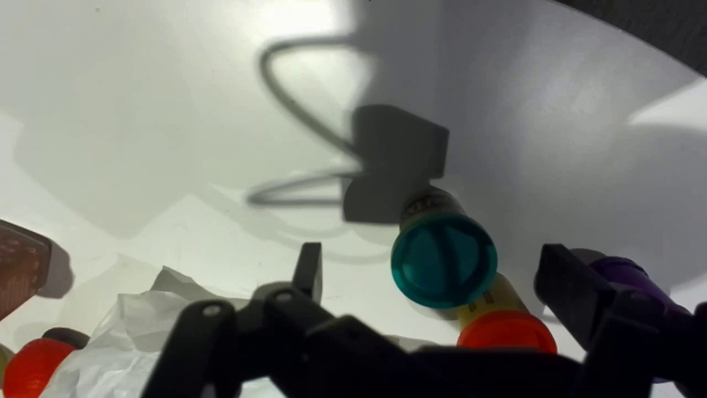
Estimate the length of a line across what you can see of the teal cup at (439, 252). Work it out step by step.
Physical size: about 5.1 cm
Edge pixels: (400, 290), (473, 220)
Size in the image = sqrt((473 - 400)^2 + (290 - 220)^2) = 101 px
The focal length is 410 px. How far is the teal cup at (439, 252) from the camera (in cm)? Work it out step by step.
Depth = focal length * physical size / size in the image = 410 * 5.1 / 101 = 20.7 cm
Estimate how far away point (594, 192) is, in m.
0.235
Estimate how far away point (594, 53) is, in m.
0.204
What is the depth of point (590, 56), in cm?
20.5
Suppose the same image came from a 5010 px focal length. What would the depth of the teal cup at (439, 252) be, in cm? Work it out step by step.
Depth = focal length * physical size / size in the image = 5010 * 5.1 / 101 = 253.0 cm
